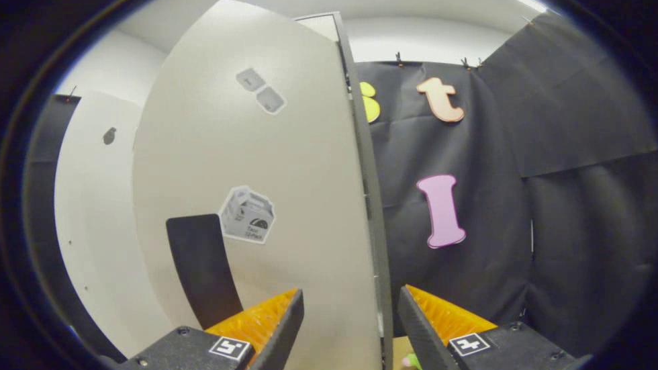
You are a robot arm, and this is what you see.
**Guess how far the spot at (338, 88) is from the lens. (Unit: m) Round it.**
0.30

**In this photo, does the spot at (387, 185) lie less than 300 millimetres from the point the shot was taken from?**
no

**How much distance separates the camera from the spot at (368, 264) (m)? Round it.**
0.27

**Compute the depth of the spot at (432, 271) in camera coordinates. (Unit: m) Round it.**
0.71

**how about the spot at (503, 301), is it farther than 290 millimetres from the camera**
yes

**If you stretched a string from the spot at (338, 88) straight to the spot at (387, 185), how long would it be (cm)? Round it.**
57

